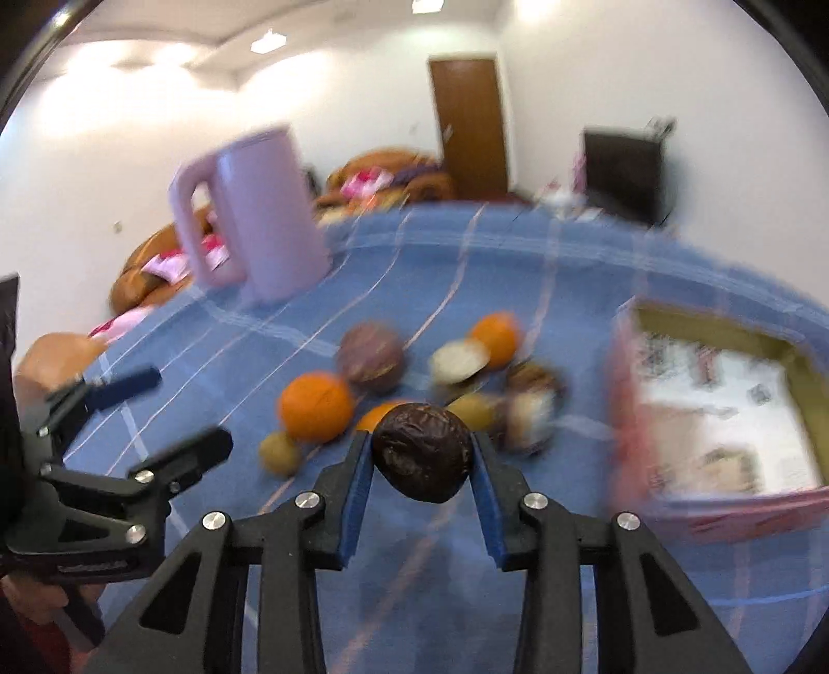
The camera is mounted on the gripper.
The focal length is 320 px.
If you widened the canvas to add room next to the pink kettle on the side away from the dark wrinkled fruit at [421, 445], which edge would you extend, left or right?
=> Left
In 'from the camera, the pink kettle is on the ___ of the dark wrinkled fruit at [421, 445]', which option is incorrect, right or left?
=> Right
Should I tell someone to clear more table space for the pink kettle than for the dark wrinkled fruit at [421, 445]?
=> Yes
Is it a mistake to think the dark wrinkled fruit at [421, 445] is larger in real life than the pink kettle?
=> Yes
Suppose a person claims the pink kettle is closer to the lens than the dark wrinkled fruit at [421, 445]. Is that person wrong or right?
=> Wrong
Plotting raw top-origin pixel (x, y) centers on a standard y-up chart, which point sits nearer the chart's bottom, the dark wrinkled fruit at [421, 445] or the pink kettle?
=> The pink kettle
